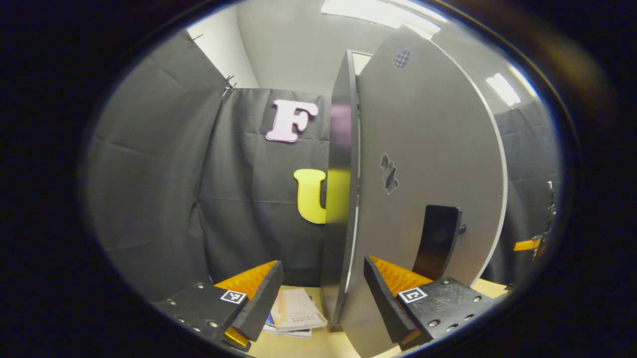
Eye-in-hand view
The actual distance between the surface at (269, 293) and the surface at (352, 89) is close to 43.8 centimeters.
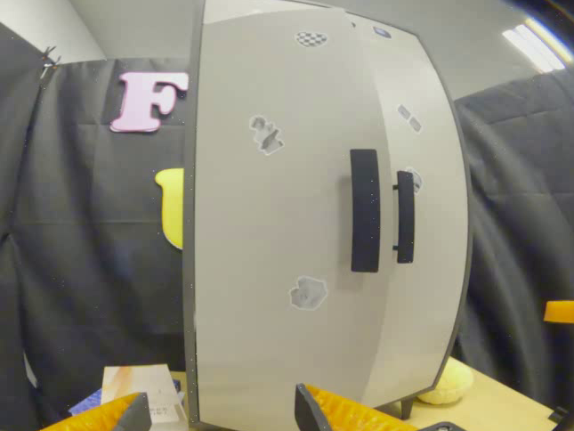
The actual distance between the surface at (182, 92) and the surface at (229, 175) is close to 86.3 centimeters.
